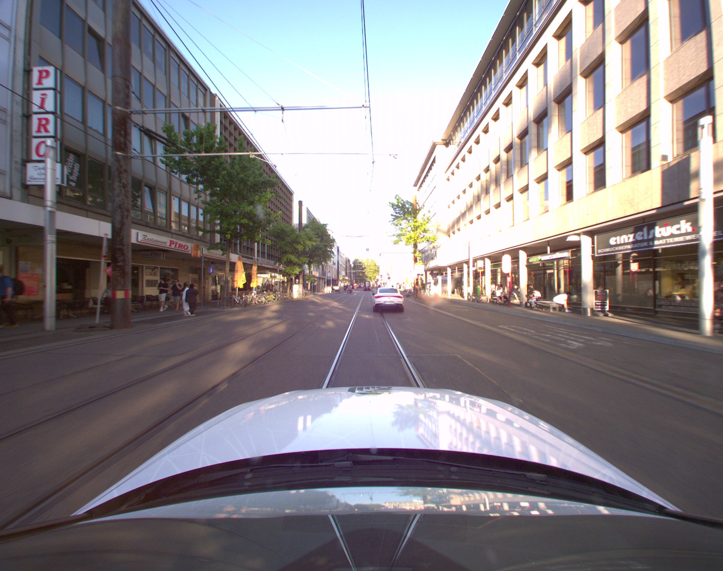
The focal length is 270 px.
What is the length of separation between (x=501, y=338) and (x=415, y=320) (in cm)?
450

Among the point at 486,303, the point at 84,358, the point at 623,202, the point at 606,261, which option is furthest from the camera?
the point at 486,303

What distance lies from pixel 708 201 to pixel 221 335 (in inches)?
569

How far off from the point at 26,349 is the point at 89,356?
203cm

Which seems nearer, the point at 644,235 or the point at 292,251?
the point at 644,235

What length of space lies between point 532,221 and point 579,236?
11.6ft

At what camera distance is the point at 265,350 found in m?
6.68

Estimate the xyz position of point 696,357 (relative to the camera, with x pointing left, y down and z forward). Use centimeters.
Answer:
(-687, 152, 563)

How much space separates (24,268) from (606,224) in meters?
22.9

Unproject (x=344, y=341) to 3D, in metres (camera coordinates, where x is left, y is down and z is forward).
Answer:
(0.61, 1.60, 7.57)

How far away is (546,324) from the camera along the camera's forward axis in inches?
414

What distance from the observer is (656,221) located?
942cm

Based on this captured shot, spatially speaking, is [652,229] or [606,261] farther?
[606,261]

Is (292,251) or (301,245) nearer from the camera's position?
(301,245)

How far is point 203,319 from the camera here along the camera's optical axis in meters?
12.2

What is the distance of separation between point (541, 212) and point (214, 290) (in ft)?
89.1

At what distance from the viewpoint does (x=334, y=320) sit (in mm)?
12244

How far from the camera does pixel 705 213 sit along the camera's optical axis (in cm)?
743

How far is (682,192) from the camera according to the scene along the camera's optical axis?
8.28m

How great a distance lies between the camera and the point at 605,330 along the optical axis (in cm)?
877

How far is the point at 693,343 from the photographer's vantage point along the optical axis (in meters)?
6.44

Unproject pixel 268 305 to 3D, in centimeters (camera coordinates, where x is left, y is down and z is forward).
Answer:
(778, 165, 2142)

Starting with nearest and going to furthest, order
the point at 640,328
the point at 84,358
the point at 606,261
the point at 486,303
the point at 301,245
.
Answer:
1. the point at 84,358
2. the point at 640,328
3. the point at 606,261
4. the point at 486,303
5. the point at 301,245
